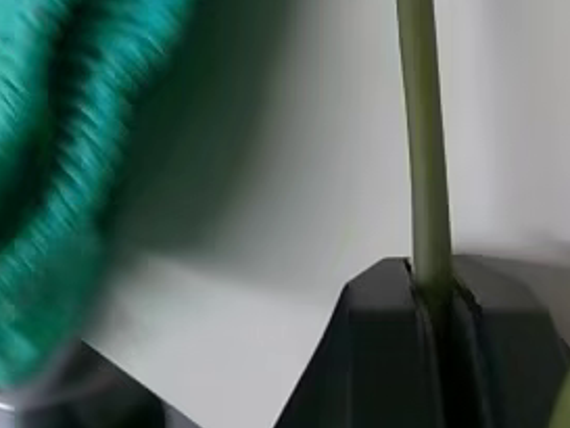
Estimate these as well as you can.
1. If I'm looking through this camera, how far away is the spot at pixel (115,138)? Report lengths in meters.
0.11 meters
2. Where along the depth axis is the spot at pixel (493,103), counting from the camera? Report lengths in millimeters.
94 millimeters
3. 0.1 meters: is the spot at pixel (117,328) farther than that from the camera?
Yes
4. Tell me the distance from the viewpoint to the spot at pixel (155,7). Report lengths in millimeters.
105 millimeters
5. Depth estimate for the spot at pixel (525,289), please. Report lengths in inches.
3 inches
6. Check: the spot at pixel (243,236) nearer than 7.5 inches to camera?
Yes
